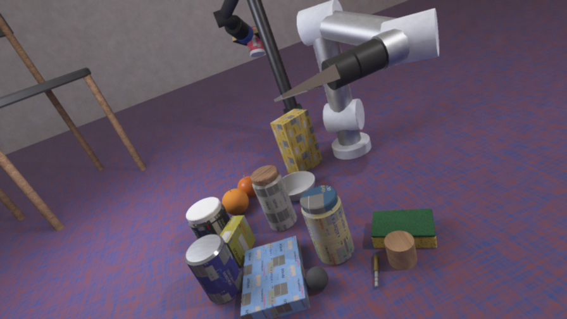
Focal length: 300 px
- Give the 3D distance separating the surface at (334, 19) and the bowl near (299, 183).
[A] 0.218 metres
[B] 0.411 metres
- [B] 0.411 metres
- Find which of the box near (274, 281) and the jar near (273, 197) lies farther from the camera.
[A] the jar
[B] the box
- [A] the jar
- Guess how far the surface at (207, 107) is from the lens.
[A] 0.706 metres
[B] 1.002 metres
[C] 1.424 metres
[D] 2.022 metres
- [D] 2.022 metres
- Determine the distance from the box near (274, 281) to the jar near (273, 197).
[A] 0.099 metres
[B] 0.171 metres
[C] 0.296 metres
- [B] 0.171 metres
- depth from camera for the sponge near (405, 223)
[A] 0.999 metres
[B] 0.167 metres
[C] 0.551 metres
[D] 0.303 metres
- [C] 0.551 metres
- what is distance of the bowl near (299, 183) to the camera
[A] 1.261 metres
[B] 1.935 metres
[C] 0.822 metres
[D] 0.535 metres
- [C] 0.822 metres
